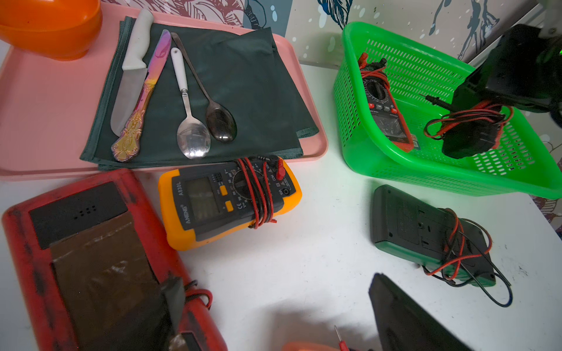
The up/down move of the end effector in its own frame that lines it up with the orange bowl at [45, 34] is 11.5 cm up.
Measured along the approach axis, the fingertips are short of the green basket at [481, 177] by 14.9 cm.
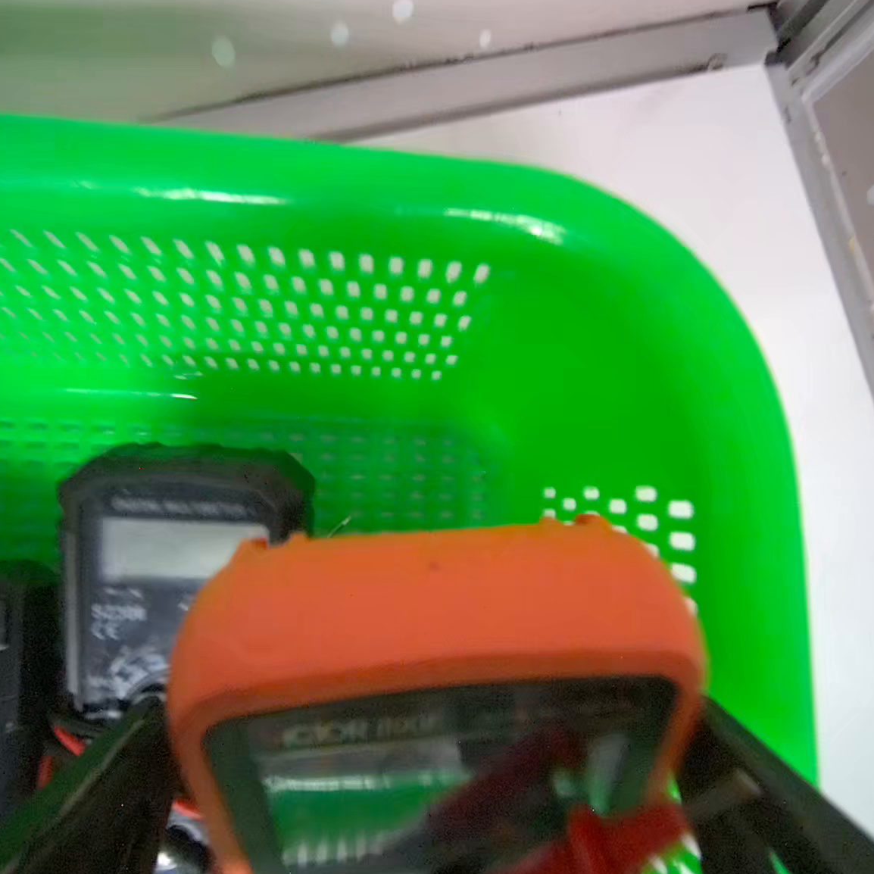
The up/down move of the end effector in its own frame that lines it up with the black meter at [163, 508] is 1.2 cm up.
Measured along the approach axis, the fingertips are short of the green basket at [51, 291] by 7.6 cm.
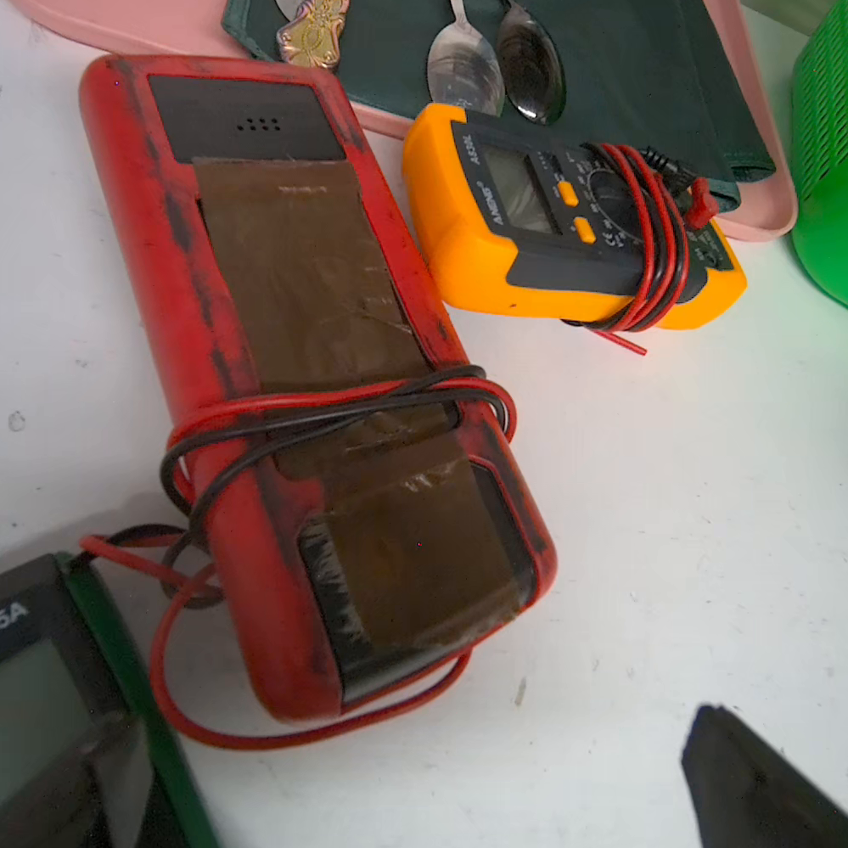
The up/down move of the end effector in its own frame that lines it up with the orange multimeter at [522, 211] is 5.7 cm up.
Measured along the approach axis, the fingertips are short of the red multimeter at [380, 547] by 4.8 cm.
